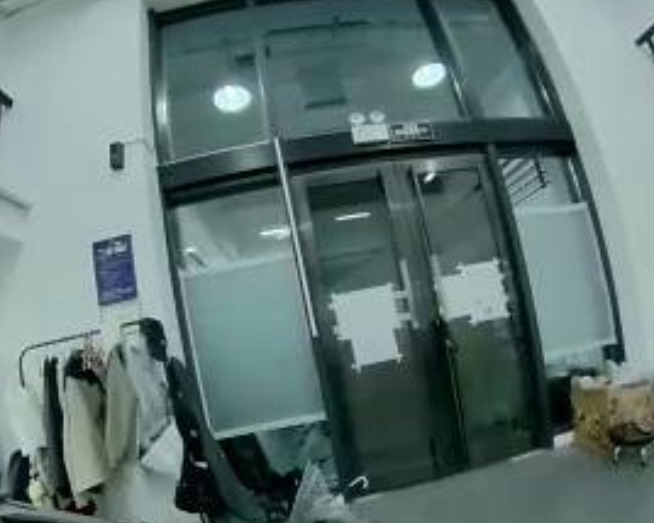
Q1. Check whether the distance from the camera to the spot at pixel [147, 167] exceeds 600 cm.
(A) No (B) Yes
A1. (A) No

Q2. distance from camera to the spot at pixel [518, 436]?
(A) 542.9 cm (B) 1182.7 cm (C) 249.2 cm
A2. (C) 249.2 cm

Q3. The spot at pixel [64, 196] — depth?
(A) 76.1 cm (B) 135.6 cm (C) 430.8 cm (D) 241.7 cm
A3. (D) 241.7 cm

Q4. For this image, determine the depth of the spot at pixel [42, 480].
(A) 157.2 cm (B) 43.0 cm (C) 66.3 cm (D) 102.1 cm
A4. (A) 157.2 cm

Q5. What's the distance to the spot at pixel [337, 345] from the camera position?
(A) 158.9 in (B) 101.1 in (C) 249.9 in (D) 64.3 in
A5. (B) 101.1 in

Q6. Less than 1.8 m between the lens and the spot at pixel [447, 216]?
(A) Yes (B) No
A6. (B) No

